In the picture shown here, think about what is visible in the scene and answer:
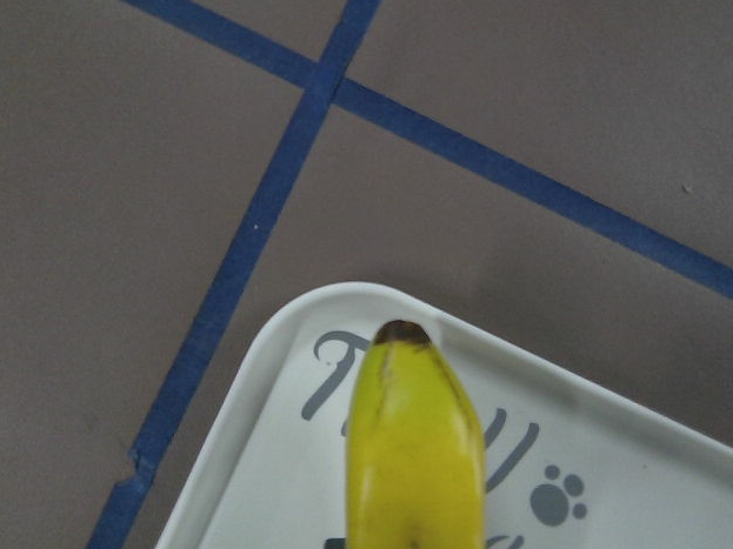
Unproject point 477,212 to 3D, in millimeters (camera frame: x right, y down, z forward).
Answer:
(36, -21, 181)

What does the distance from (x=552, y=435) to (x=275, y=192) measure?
0.119 metres

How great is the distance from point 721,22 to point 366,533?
0.672 ft

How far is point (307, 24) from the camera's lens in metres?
0.178

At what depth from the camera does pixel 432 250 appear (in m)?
0.179

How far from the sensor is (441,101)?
0.593 ft

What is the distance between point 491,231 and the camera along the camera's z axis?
0.593ft

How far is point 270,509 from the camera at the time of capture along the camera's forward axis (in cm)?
16.8

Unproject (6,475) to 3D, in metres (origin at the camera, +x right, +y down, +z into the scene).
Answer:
(-0.108, 0.061, 0.164)

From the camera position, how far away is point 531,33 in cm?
18.5

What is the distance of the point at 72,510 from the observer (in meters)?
0.165

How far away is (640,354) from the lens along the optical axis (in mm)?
184

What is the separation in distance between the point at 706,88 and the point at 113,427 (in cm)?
22.6

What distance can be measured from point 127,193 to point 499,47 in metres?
0.130

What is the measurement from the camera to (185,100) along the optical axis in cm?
17.3

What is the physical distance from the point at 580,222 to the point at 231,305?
0.118 metres

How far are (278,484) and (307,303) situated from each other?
57mm

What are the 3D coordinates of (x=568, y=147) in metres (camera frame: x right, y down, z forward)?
(0.068, -0.043, 0.184)
